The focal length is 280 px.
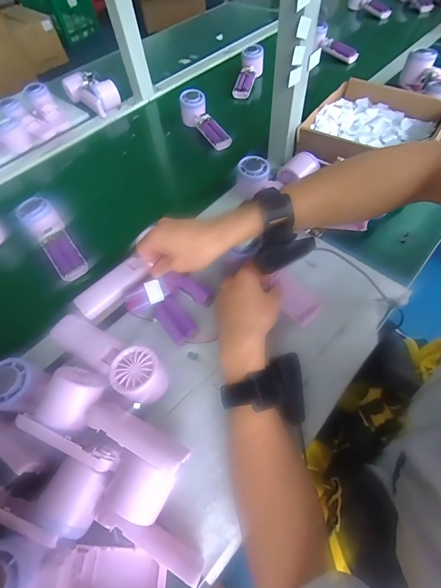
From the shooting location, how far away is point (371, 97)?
0.562 metres

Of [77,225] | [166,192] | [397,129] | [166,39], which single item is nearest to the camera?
[397,129]

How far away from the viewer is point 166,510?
0.283 meters

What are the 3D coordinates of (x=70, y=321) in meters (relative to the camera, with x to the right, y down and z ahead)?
(-0.193, 0.035, 0.365)

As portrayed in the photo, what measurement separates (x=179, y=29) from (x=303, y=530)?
1503 millimetres

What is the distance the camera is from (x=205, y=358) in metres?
0.367

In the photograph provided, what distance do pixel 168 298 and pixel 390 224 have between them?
36.3 cm

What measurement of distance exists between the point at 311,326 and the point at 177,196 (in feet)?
2.258

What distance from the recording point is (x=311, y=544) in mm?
244

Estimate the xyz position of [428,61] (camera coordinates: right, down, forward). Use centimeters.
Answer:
(46.4, -51.7, 62.9)

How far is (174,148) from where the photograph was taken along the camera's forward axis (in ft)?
2.710

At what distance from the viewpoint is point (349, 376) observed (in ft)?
1.120

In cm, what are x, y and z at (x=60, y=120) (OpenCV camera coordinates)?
(-36.6, -39.7, 64.7)

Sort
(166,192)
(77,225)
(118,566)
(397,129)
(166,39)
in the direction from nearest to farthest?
(118,566)
(397,129)
(77,225)
(166,192)
(166,39)

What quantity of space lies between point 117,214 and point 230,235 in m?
0.603

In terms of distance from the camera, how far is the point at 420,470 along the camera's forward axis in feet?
0.885

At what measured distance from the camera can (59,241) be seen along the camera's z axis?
46.5 centimetres

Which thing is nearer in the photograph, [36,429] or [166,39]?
[36,429]

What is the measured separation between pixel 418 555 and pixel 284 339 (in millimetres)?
218

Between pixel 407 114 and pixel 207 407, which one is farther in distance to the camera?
pixel 407 114

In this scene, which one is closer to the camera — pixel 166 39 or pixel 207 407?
pixel 207 407

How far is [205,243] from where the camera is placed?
322 millimetres

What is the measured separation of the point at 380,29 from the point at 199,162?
31.96 inches
